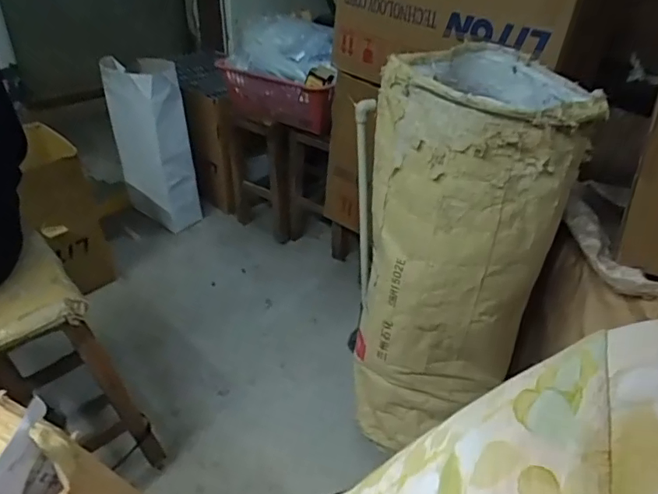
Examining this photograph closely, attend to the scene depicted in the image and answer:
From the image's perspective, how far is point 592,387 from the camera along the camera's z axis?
0.196 m

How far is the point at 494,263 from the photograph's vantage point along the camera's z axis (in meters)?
1.000

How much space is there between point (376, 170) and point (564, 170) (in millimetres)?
341

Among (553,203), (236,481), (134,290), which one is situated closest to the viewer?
(553,203)

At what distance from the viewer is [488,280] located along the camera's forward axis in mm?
1014

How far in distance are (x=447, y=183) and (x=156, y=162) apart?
1.320 metres

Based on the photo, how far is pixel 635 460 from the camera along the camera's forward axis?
0.183 meters

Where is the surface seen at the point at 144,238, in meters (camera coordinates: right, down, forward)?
(-0.739, -0.033, 2.116)

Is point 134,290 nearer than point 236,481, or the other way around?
point 236,481

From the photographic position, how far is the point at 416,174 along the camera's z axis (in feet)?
3.157

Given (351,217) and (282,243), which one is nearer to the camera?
(351,217)

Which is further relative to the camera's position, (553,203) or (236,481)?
(236,481)

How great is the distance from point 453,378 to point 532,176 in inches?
18.74

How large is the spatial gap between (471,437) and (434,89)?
2.534 feet

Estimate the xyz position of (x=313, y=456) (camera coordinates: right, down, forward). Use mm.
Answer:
(-38, 516, 1298)

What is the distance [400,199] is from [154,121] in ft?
3.895

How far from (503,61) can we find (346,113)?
1.526 ft

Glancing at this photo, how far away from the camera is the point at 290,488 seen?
1.245m

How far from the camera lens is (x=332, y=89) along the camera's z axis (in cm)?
152.8

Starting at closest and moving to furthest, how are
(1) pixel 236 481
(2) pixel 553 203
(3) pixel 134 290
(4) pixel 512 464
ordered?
(4) pixel 512 464 → (2) pixel 553 203 → (1) pixel 236 481 → (3) pixel 134 290

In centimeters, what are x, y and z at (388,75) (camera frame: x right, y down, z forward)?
(10.8, -31.4, 96.7)

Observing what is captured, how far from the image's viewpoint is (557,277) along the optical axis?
4.120 feet

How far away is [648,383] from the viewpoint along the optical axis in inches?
7.38
